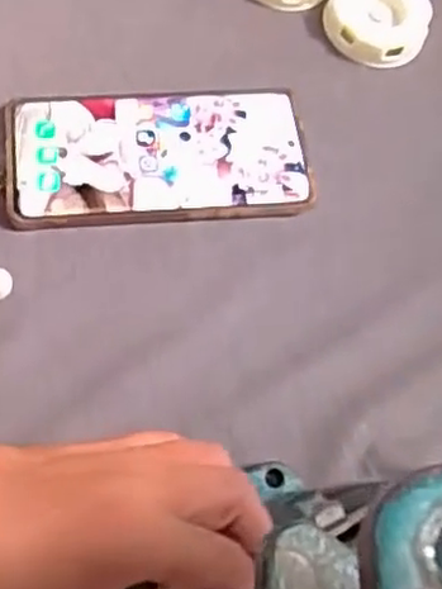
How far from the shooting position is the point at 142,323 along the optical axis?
42.0 cm

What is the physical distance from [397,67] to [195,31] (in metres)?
0.127

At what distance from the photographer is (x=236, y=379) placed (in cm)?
41.5

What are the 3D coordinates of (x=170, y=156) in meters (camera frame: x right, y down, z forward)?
(-0.028, -0.075, 0.436)

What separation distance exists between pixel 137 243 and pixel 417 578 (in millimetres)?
347

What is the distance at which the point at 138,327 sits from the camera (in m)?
0.419

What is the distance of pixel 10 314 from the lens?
40.4 centimetres

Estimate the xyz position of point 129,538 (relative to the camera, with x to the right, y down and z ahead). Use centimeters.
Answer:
(-3.0, 7.7, 27.8)

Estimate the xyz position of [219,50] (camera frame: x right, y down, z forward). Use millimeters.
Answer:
(0, -147, 477)

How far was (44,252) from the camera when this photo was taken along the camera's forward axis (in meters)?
0.418

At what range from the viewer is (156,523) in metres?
0.283

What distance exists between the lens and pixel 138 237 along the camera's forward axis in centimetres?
43.5

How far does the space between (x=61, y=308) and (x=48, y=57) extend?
0.148 m

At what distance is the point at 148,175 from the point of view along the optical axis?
16.98 inches

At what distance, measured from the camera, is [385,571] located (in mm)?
98
